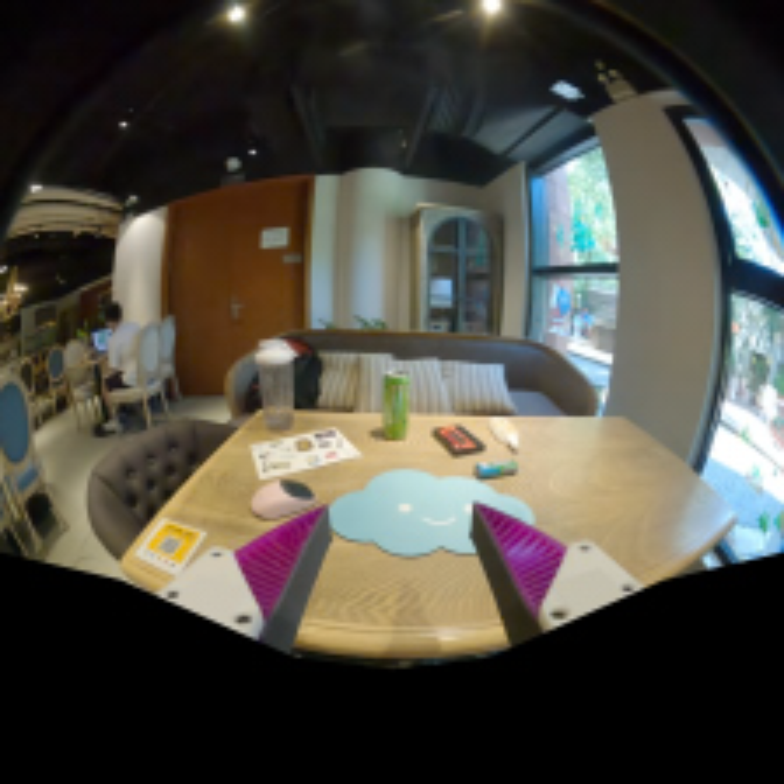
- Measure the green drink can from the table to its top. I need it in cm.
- About 14.2 cm
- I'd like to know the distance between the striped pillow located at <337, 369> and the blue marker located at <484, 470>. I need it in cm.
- About 123.8 cm
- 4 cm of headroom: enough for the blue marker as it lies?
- Yes
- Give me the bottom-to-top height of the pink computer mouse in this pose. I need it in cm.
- About 3.0 cm
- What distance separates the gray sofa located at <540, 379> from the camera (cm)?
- About 164.1 cm
